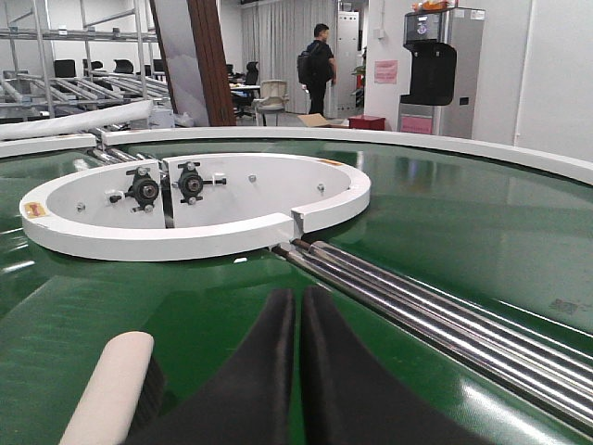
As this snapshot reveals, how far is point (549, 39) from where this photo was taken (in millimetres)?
3054

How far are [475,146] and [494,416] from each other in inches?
43.44

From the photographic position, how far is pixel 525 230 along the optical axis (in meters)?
0.74

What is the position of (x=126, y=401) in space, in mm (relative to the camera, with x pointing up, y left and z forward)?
(-129, 112, 306)

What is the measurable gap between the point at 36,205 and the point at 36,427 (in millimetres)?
486

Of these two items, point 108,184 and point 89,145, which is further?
point 89,145

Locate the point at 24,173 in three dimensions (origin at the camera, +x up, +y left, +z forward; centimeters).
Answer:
(8.2, 67.4, 115.0)

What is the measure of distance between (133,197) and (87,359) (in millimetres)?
655

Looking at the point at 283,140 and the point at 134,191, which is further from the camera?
the point at 283,140

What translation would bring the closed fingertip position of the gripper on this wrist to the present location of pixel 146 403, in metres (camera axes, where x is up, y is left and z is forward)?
(-0.119, 0.112, 0.229)

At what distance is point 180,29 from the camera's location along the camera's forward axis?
6.762ft

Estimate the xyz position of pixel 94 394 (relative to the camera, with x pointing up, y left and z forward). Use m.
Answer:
(-0.125, 0.134, 0.308)

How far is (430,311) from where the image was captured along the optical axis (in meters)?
0.50

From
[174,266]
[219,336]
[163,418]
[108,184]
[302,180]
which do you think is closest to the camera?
[163,418]

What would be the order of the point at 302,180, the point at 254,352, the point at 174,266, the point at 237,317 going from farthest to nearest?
the point at 302,180, the point at 174,266, the point at 237,317, the point at 254,352

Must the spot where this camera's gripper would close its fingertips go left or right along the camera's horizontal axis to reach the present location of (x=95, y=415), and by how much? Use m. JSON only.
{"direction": "left", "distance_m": 0.126}

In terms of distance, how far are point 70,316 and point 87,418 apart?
23.2 cm

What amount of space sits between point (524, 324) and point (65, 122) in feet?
6.19

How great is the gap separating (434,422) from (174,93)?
2506 millimetres

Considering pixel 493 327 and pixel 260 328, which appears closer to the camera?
pixel 260 328

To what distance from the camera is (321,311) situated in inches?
4.31

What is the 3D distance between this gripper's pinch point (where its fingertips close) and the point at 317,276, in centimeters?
47.9

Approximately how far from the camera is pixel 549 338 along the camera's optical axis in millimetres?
450

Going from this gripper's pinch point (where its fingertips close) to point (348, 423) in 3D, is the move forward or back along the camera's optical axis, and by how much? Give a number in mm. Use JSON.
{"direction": "back", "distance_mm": 54}

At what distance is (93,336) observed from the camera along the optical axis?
46.3 centimetres

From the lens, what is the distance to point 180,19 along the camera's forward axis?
202.4 centimetres

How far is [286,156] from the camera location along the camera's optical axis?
1.15 m
